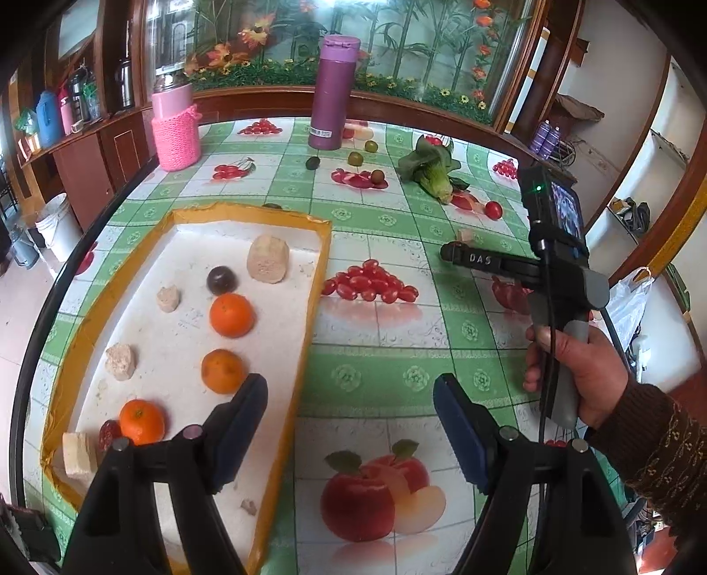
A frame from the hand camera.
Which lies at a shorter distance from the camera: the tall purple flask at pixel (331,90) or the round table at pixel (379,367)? round table
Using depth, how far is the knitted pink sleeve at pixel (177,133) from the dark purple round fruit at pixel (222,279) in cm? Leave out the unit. 29.5
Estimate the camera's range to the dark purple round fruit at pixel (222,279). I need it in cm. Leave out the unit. 21.3
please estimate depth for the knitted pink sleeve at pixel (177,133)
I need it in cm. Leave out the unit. 29.1
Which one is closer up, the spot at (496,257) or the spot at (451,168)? spot at (496,257)
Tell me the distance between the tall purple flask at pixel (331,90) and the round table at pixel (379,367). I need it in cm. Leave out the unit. 42.5
